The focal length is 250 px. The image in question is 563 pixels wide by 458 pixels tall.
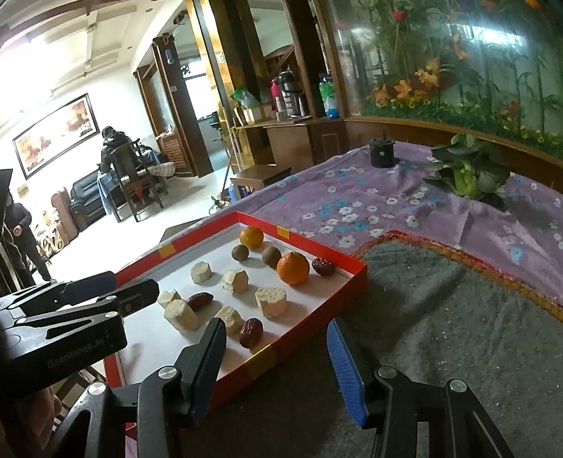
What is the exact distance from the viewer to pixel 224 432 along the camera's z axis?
0.14m

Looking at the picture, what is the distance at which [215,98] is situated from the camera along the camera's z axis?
7.186 ft

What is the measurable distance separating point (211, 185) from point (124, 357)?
126.24 inches

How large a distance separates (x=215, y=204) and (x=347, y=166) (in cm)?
174.6

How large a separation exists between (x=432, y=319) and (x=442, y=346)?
1.22 inches

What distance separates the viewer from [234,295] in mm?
263

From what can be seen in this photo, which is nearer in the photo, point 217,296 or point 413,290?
point 413,290

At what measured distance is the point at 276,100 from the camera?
1782 millimetres

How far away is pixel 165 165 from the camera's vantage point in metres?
3.07

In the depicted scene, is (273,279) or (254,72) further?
(254,72)

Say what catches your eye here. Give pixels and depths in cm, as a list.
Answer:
- orange [293, 268]: 25.4 cm
- pale chunks [181, 315]: 21.3 cm
- tray [303, 241]: 30.5 cm
- grey mat [452, 318]: 18.6 cm
- date [251, 332]: 19.8 cm

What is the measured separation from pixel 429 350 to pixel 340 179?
409mm

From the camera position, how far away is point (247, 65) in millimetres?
1926

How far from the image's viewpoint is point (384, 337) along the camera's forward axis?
191 millimetres

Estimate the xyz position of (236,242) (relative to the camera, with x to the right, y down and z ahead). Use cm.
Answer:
(-6.8, 2.1, 37.2)

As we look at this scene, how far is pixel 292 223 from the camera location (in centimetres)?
40.4

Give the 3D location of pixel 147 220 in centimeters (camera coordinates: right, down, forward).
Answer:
(-166.2, -15.0, 277.6)

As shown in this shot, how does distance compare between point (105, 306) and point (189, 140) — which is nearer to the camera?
point (105, 306)
